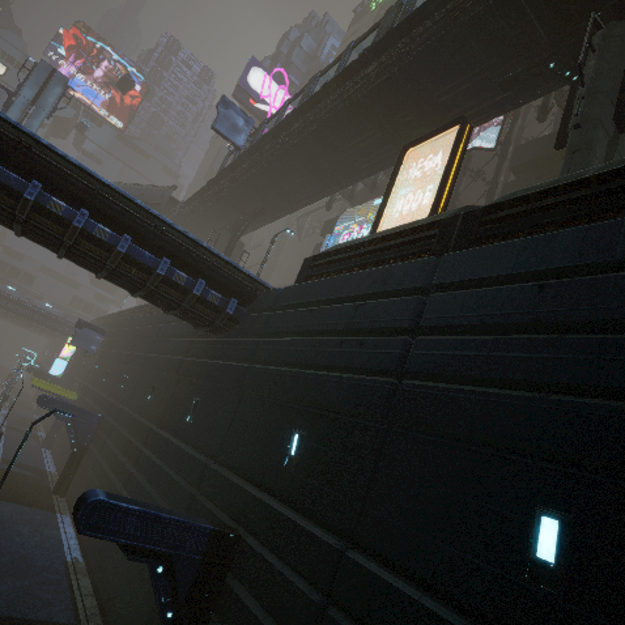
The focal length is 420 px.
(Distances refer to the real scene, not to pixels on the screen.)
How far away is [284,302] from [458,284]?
20.0 ft

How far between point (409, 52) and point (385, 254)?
36.7 feet

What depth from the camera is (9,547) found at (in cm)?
1411

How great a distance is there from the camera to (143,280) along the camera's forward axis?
1328cm

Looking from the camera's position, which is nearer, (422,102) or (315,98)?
(422,102)

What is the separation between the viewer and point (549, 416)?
5829 millimetres

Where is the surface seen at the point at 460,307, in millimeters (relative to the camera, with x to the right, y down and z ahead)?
(2655, -55, 7890)

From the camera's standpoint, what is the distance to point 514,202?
8.99m

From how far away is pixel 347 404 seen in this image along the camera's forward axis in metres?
8.80

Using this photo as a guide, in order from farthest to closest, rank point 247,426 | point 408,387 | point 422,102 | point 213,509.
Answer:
point 422,102 > point 247,426 > point 213,509 > point 408,387

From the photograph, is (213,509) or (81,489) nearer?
(213,509)

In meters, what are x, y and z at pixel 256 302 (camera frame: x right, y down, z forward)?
(-2.01, -0.32, 14.74)

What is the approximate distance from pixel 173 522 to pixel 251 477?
2498 millimetres

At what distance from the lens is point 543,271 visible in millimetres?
7080

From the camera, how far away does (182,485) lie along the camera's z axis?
40.6ft

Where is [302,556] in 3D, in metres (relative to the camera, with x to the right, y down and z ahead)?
(-0.20, 4.62, 7.62)

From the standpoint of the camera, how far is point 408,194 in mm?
30362

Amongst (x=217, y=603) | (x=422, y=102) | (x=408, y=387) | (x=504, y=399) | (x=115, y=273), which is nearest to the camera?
(x=504, y=399)

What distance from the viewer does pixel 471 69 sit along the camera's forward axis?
17.7 meters

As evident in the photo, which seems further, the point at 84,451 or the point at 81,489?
the point at 84,451

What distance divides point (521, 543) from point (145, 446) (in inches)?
599

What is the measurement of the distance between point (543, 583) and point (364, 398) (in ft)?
13.6

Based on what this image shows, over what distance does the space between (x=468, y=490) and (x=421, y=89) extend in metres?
17.9
